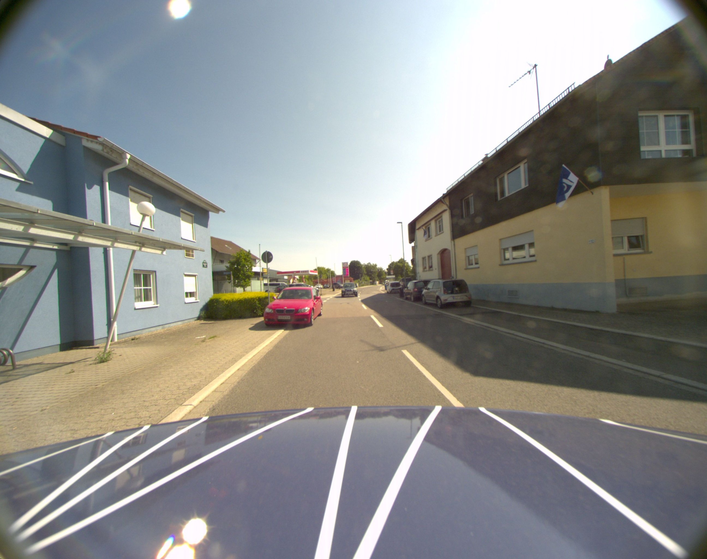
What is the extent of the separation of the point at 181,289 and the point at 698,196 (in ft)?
66.9

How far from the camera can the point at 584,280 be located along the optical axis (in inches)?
344

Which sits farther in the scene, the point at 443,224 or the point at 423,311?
the point at 443,224

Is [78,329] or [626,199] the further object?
[626,199]

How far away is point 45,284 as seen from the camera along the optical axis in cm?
618

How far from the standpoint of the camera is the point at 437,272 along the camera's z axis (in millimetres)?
20802

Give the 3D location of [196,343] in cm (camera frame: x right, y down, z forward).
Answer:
(-477, 184, 747)

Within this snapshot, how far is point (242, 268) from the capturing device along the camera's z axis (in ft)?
84.0

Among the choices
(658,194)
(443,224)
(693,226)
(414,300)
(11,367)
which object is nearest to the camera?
(11,367)

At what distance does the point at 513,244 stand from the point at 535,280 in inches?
86.7

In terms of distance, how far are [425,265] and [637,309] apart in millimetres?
15824

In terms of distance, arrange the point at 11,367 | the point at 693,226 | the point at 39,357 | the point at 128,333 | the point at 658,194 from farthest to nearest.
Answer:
1. the point at 693,226
2. the point at 658,194
3. the point at 128,333
4. the point at 39,357
5. the point at 11,367

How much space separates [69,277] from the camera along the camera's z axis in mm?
6683

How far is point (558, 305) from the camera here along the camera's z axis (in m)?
9.68

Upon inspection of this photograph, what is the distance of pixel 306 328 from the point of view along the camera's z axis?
30.0 ft

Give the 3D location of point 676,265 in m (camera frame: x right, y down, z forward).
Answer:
(12.07, -0.61, 9.31)

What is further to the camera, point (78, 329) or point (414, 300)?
point (414, 300)

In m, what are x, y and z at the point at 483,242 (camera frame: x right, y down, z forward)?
(7.39, -2.29, 14.29)

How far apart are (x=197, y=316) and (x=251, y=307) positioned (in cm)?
234

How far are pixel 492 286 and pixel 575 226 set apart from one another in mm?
5282

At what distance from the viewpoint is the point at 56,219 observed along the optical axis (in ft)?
21.3

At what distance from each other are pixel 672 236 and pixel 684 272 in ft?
4.60

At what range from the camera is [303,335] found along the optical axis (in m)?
8.17
